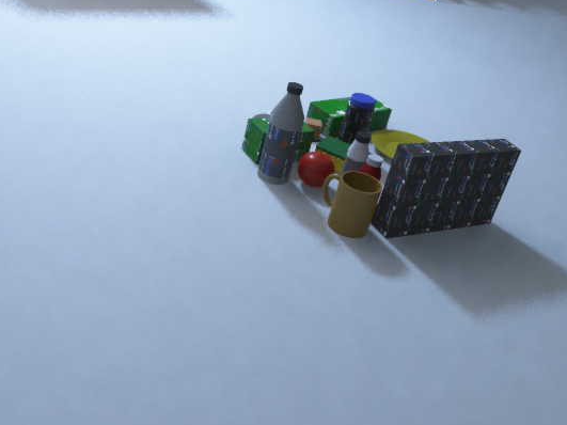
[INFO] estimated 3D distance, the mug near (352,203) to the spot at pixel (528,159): 0.78 m
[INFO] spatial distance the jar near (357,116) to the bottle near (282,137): 0.26 m
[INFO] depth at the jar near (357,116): 1.63 m
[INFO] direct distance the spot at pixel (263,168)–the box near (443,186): 0.36 m
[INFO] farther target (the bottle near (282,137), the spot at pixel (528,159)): the spot at pixel (528,159)
